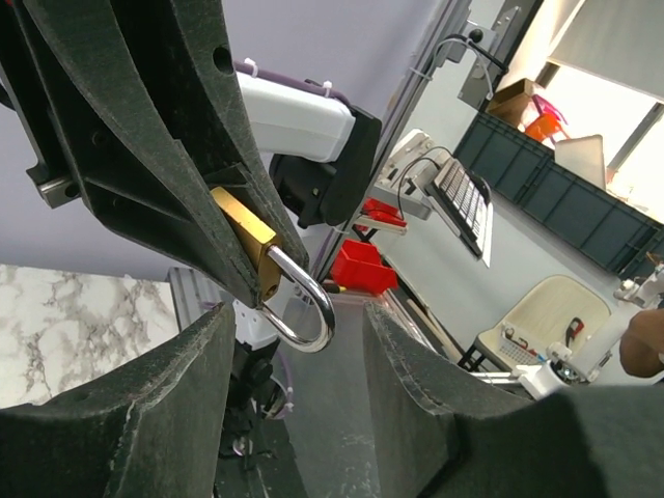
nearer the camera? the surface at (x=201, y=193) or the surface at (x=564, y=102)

The surface at (x=201, y=193)

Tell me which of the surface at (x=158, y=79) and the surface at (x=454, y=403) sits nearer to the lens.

The surface at (x=454, y=403)

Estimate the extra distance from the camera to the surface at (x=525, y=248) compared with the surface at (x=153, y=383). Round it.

95 inches

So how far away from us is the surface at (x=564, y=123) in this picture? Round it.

101 inches

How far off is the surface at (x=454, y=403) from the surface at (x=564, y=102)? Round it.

121 inches

